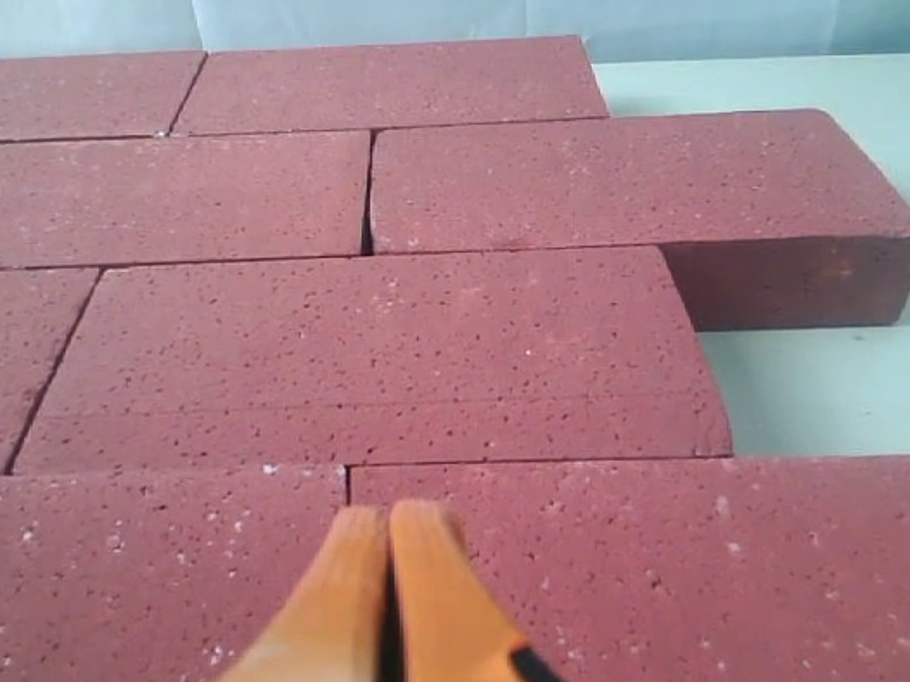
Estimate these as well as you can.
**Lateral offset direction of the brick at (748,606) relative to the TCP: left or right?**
Right

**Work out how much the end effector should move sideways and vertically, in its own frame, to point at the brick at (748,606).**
3.8 in to the right / 3.0 in down

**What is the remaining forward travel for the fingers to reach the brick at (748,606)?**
3.5 in

